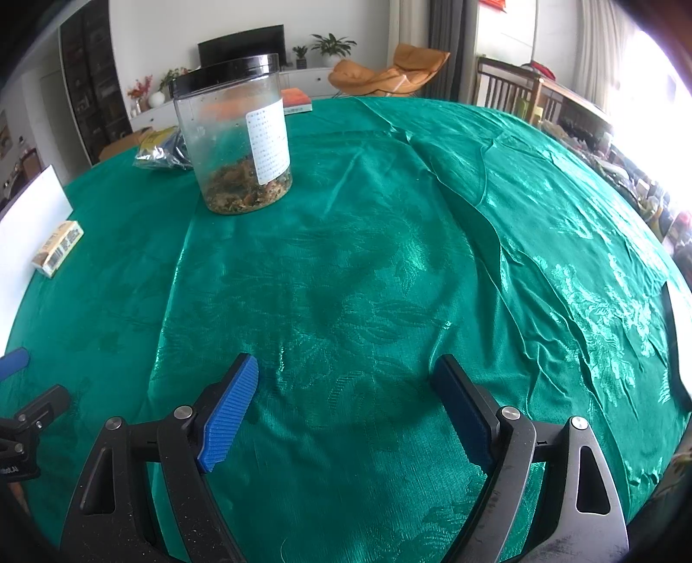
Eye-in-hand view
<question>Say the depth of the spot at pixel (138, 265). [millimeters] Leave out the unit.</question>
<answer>169</answer>
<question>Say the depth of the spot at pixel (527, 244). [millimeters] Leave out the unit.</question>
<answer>172</answer>
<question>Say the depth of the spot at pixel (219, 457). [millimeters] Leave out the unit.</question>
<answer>62</answer>
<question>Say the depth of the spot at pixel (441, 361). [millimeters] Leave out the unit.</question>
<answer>104</answer>
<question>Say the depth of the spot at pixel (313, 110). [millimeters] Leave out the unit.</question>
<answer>387</answer>
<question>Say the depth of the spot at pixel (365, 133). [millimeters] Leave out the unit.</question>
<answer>302</answer>
